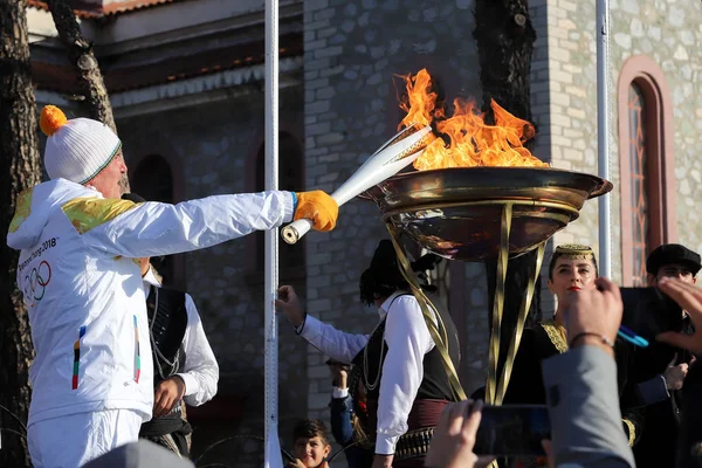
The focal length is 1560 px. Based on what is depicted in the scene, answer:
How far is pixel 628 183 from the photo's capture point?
1708 cm

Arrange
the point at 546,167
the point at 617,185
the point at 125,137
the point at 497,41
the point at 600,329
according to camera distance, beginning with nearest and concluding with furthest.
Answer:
the point at 600,329, the point at 546,167, the point at 497,41, the point at 617,185, the point at 125,137

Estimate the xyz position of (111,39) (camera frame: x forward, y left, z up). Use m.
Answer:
(21.62, 3.31, 2.69)

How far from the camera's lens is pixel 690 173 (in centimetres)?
1778

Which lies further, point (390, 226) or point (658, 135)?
point (658, 135)

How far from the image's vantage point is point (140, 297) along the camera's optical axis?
550cm

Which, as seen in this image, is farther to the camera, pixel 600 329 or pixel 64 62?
pixel 64 62

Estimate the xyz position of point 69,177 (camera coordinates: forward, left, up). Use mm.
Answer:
(5652, 1017, 205)

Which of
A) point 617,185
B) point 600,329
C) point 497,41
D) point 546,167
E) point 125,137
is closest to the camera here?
point 600,329

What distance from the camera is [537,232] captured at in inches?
239

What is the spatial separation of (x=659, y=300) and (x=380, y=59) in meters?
12.5

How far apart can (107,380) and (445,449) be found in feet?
8.02

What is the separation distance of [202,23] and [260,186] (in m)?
2.79

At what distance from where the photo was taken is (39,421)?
5.32 meters

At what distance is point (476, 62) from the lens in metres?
16.5

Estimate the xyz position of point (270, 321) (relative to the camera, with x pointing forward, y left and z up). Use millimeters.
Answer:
(7500, 384, -418)

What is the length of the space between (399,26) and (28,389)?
7788 millimetres

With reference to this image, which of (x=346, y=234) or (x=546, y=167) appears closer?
(x=546, y=167)

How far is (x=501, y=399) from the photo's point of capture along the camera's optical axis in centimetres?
602

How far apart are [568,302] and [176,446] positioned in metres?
3.74

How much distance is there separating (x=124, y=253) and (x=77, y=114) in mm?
14678

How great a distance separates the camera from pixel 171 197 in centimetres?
2008

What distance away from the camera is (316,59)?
17.8 metres
